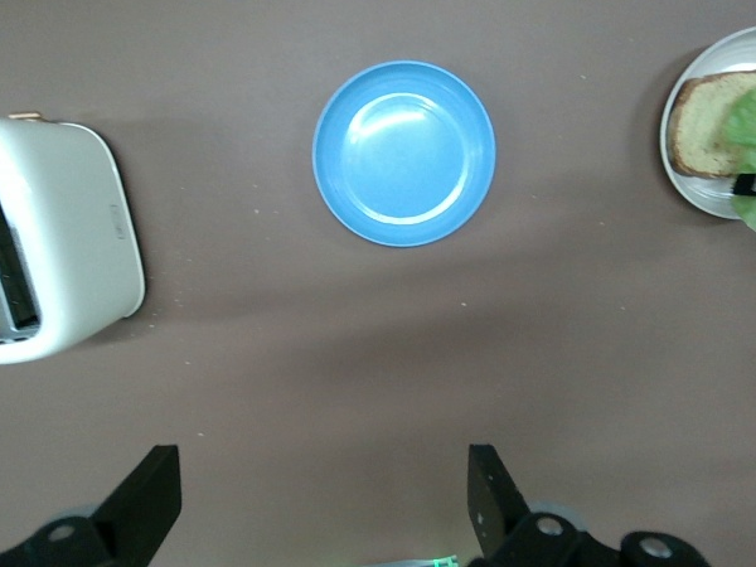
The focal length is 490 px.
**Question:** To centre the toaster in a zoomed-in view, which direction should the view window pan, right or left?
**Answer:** Left.

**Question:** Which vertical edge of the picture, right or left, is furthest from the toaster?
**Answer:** Right.

